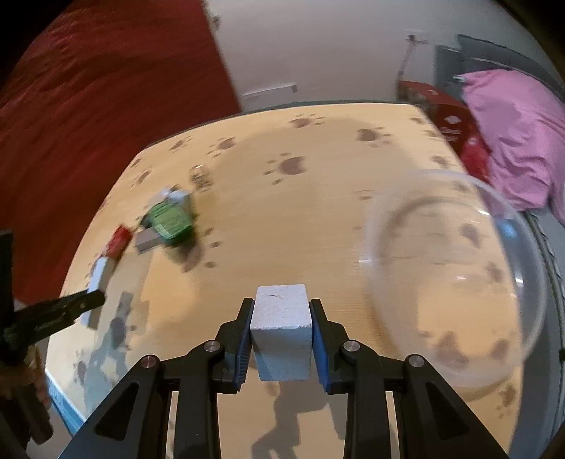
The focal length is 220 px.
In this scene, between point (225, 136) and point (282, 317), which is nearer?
point (282, 317)

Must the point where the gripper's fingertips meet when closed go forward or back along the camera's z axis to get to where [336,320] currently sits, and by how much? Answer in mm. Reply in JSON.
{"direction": "forward", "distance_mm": 47}

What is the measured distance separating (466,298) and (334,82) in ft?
5.39

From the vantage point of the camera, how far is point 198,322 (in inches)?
7.96

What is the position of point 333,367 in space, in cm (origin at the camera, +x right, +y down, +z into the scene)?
(1.8, 4.3, 7.0)

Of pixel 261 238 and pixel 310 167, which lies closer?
pixel 261 238

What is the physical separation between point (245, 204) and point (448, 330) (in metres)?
0.27

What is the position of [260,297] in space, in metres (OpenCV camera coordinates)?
(-0.012, 0.026, 0.116)

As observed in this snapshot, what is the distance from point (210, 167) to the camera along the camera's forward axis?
341mm

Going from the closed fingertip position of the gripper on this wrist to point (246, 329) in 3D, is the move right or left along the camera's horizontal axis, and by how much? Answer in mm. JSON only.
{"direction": "left", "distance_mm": 18}

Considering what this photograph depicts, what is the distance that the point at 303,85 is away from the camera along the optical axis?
1265mm

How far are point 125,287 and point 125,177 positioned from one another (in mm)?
385

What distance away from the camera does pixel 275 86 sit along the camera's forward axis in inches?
50.82

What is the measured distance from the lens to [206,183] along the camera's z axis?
31.9 cm

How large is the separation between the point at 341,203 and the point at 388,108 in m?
0.31

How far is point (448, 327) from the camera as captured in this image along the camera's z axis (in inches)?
5.70

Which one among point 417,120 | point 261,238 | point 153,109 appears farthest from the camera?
point 153,109

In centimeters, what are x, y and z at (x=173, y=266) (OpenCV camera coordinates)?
(-13.7, 2.2, 24.7)

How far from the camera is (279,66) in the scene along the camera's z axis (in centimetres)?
114.9

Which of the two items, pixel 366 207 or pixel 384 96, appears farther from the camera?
pixel 384 96

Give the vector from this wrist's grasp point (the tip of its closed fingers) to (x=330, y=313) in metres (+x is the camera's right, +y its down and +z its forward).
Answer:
(0.039, 0.019, 0.052)

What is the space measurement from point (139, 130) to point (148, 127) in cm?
4.9

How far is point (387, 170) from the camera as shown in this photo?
0.25m

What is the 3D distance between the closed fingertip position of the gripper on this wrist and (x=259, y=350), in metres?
0.03

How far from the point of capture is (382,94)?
1184mm

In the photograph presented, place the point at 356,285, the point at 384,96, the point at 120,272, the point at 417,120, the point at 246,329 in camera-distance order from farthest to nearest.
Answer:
the point at 384,96 > the point at 417,120 > the point at 120,272 > the point at 356,285 > the point at 246,329

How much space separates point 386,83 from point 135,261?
1756mm
